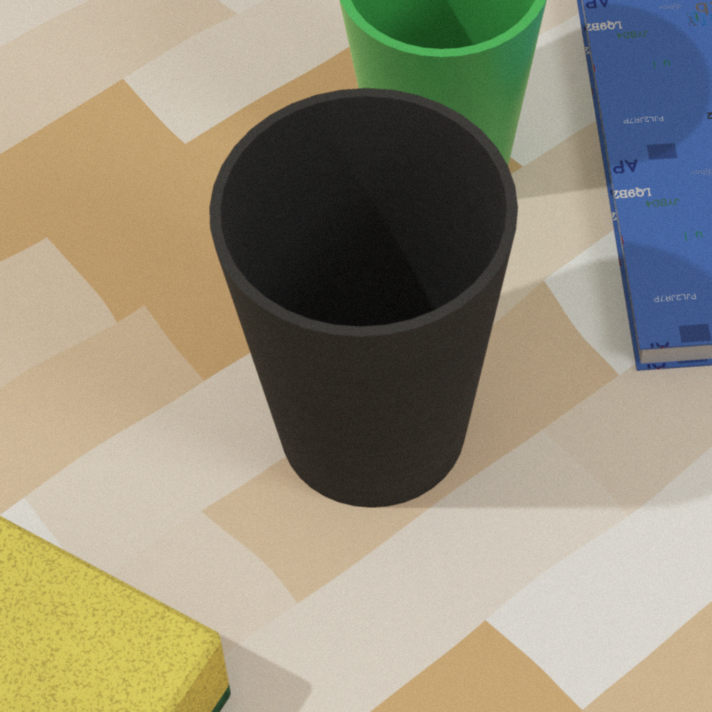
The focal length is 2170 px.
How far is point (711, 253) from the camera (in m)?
0.69
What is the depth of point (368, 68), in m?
0.66
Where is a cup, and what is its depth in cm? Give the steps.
Position in the image: (362, 254)
Edge pixels: (218, 259), (492, 326)
Size in the image = √((492 − 218)² + (326 − 259)²) = 282 px
Real size ≈ 7.9 cm
Depth = focal length × real size ÷ size in the image = 2170 × 7.9 ÷ 282 = 60.8 cm
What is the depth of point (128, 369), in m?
0.69
